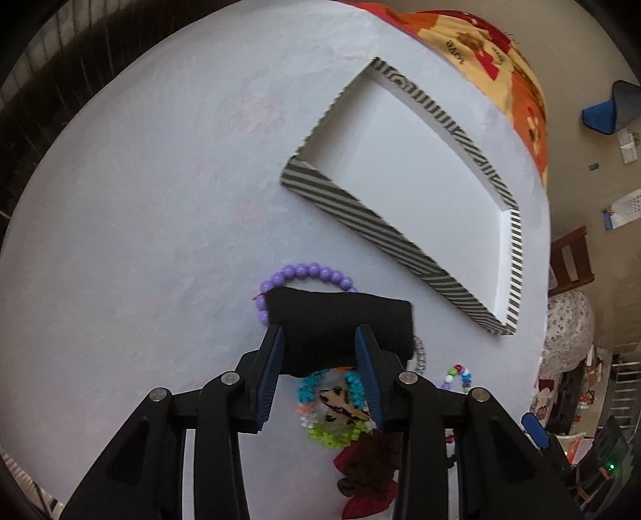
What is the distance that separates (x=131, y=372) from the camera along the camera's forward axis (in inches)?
4.35

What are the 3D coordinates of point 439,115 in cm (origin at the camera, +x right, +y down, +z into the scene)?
(15.8, -20.4, 25.3)

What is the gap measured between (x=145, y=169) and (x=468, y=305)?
30.7 centimetres

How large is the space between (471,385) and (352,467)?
19.0 cm

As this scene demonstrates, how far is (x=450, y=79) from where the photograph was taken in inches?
10.49

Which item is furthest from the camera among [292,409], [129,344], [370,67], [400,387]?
[370,67]

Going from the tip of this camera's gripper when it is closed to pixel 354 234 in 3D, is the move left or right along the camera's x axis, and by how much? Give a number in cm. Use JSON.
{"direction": "right", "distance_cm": 2.7}

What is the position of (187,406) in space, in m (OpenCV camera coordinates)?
(-0.046, 0.048, 0.066)

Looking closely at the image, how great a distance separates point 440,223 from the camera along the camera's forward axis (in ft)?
0.800

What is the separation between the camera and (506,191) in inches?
11.75

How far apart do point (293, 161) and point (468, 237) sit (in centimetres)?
24.0

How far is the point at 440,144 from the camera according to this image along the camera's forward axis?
27.7 centimetres

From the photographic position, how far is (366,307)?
15.0 cm

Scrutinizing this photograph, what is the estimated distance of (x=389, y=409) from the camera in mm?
67

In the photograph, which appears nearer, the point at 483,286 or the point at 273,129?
the point at 273,129

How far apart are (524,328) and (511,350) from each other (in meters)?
0.077

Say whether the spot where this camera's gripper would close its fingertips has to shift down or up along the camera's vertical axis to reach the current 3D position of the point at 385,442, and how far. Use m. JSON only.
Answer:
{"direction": "down", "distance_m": 0.100}

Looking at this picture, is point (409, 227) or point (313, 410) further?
point (409, 227)

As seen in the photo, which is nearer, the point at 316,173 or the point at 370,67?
the point at 316,173

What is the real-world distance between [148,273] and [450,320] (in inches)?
10.67

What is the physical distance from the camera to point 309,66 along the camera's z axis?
206 millimetres

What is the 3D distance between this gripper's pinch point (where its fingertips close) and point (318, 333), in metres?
0.002

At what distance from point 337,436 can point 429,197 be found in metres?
0.246

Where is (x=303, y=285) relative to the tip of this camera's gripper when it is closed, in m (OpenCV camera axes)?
(-0.012, -0.023, 0.038)

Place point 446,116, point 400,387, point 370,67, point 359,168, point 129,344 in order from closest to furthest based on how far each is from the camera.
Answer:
point 400,387 < point 129,344 < point 359,168 < point 370,67 < point 446,116

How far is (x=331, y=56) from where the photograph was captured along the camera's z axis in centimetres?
22.4

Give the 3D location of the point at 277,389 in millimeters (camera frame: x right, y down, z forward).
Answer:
(-29, 81, 150)
